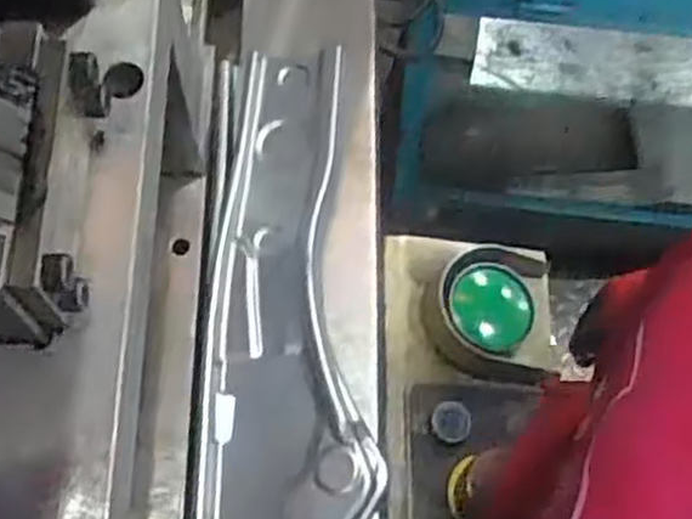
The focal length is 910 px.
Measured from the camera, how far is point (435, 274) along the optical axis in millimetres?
696

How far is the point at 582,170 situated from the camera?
1.62m

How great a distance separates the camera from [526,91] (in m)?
1.67

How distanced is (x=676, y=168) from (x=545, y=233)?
26.5 centimetres

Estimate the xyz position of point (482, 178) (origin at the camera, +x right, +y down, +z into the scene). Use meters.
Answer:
(0.241, -0.143, 1.606)

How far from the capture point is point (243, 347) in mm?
624

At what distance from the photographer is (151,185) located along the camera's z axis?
59.0cm

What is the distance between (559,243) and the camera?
5.280 ft

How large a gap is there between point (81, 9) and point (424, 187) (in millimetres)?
1130

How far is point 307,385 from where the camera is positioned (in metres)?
0.60

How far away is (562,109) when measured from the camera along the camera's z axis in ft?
5.39

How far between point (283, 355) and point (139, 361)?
9.6 centimetres

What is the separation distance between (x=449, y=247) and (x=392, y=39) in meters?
0.40

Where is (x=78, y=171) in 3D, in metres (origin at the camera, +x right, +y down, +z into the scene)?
(-0.121, -0.039, 0.414)

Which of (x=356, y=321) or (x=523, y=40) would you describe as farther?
(x=523, y=40)

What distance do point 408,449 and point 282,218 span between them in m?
0.19

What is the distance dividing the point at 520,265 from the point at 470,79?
1.10 metres

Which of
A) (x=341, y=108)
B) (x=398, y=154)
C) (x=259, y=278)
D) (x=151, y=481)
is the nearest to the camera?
(x=151, y=481)

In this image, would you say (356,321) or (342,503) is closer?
(342,503)

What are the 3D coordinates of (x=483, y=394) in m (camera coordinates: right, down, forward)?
(0.102, 0.099, 0.663)

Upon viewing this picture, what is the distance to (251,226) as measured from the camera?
666mm

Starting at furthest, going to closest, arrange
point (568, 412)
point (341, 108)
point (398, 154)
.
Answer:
point (398, 154) → point (341, 108) → point (568, 412)

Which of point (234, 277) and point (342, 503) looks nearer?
point (342, 503)
